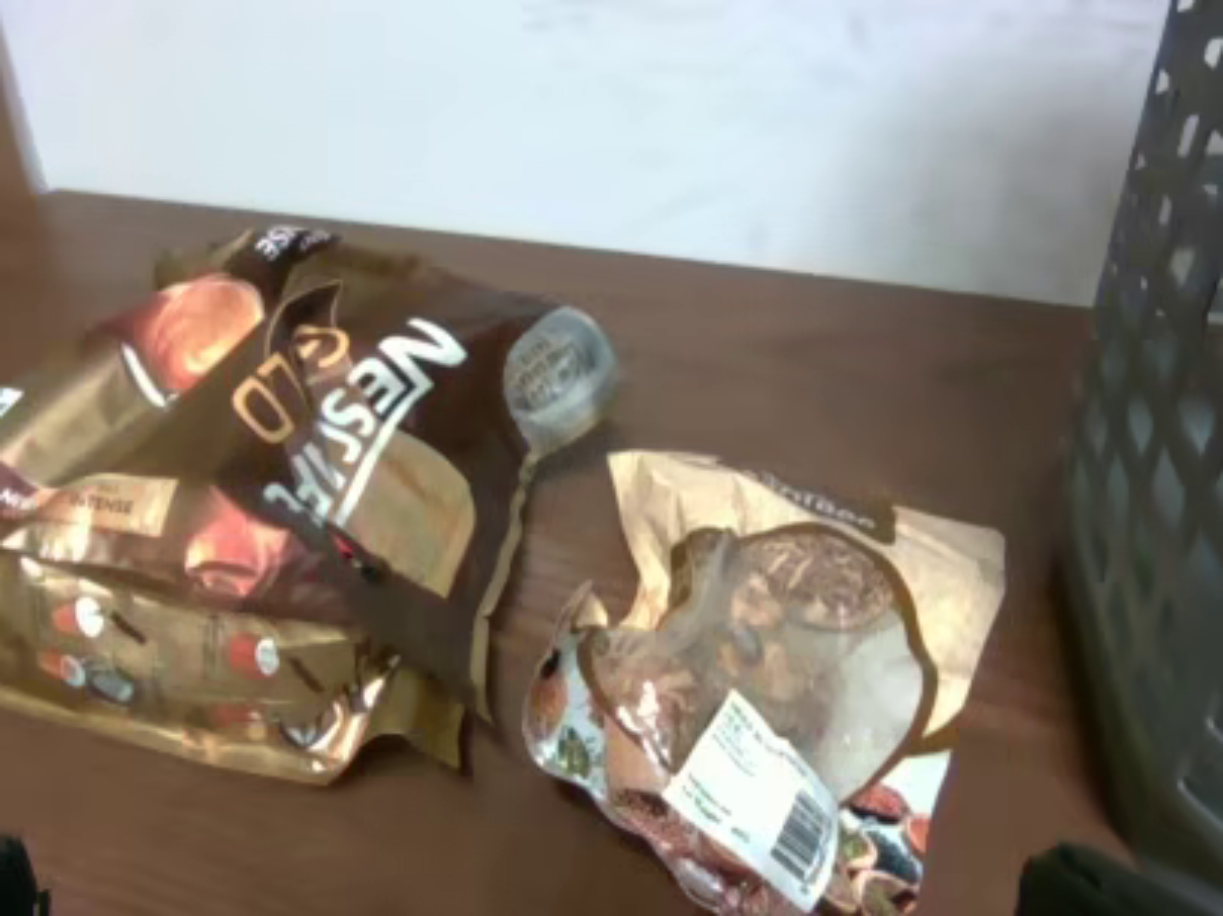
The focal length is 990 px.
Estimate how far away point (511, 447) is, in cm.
37.4
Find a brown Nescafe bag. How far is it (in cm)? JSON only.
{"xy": [180, 547], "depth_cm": 27.0}
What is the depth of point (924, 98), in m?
0.511
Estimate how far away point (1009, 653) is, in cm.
33.8
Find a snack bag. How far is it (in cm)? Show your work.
Location: (741, 714)
Edge pixels: (538, 674), (943, 779)
Apparent span = √((943 − 538)² + (779 − 674)²) = 418 px
Real span ≈ 12.8 cm
Depth = focal length × real span / apparent span = 990 × 12.8 / 418 = 30.3 cm
